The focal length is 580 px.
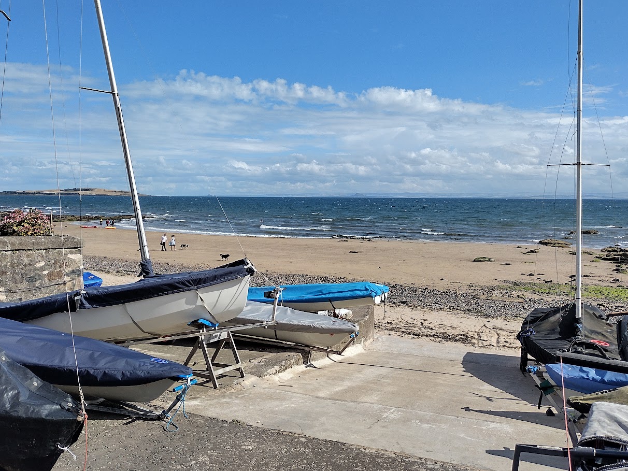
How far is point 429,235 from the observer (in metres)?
49.3

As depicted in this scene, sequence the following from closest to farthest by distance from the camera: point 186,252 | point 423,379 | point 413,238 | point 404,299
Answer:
point 423,379
point 404,299
point 186,252
point 413,238

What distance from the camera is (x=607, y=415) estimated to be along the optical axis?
9.34 feet

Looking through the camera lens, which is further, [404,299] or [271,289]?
[404,299]

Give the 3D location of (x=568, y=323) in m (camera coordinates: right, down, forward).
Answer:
(4.01, 1.38, 9.36)

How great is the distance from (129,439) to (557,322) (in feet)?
24.1

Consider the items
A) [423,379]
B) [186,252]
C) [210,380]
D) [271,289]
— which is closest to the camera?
[210,380]

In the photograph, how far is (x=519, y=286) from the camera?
22.2m

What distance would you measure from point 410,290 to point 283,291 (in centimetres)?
799

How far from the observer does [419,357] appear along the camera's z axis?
33.9ft

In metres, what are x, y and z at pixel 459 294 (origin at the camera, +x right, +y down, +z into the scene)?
(4.82, 1.95, 19.43)

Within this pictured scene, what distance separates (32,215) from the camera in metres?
11.6

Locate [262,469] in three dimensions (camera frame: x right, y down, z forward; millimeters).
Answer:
(-395, 1778, 4448)

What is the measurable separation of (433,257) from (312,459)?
92.5ft

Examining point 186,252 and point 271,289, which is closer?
point 271,289

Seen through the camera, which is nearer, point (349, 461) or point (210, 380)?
point (349, 461)

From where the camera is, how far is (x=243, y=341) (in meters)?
10.5

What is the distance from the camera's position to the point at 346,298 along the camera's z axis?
12596 millimetres

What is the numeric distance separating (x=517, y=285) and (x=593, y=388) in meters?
16.6

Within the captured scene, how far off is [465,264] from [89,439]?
1014 inches

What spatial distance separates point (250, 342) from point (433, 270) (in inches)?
676

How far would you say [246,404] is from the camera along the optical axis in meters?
6.25

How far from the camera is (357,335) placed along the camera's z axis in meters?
10.6
